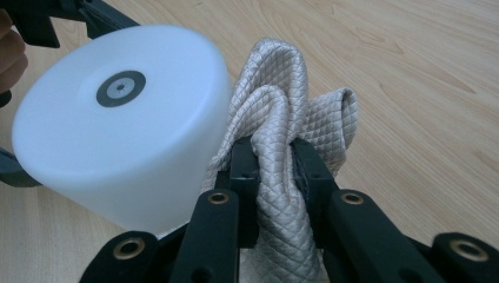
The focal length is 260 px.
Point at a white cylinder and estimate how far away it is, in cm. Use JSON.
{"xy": [120, 122], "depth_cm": 9.0}
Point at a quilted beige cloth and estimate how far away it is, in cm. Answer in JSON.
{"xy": [274, 114], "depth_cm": 9.4}
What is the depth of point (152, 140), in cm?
8.6
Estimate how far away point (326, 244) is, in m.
0.075
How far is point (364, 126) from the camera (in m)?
0.214
